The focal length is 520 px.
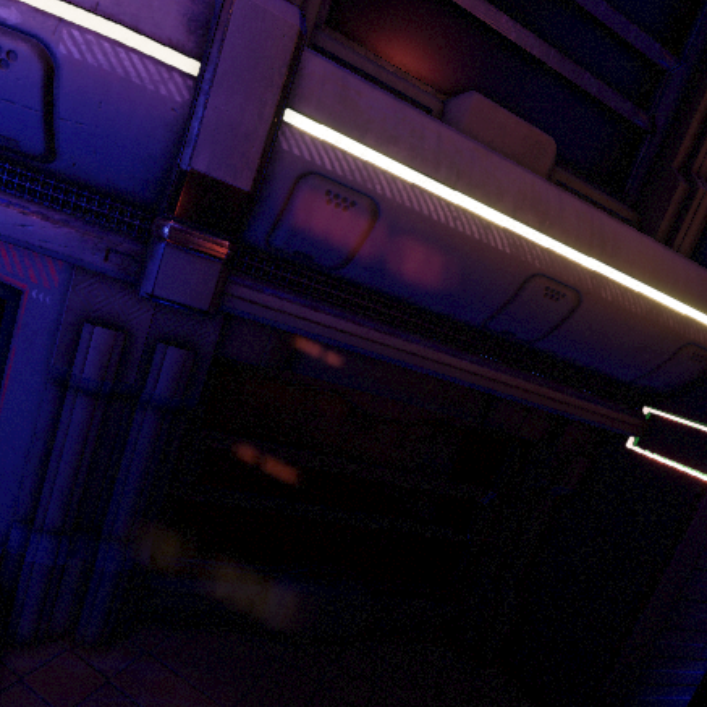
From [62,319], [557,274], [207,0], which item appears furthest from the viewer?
[557,274]

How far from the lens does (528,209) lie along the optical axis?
397 cm

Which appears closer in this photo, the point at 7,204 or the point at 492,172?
the point at 7,204

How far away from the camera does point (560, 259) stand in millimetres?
4164

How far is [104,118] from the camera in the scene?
2722 millimetres

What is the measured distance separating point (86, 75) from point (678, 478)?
5698mm

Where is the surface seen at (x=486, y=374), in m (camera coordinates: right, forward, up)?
(1.09, 4.54, -0.20)

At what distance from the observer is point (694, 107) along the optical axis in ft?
18.6

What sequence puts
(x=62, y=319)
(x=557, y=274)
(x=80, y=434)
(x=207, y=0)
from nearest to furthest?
(x=207, y=0), (x=62, y=319), (x=80, y=434), (x=557, y=274)

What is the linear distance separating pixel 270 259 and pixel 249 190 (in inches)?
30.3

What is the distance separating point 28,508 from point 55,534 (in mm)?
296

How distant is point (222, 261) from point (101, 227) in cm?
79

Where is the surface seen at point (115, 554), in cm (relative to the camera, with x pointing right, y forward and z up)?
(-194, 389, -164)

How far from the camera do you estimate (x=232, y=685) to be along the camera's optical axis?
408cm

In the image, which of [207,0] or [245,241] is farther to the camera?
[245,241]

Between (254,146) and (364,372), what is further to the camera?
(364,372)

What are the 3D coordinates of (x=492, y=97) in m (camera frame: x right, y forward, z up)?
(1.20, 5.03, 2.25)

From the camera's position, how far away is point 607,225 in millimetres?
4434

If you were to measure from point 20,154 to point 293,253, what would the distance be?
170cm

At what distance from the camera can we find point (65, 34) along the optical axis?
2584 millimetres

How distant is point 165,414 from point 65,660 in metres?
2.10

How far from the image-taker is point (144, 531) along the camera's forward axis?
415 centimetres

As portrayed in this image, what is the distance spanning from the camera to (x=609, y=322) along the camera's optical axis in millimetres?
4541
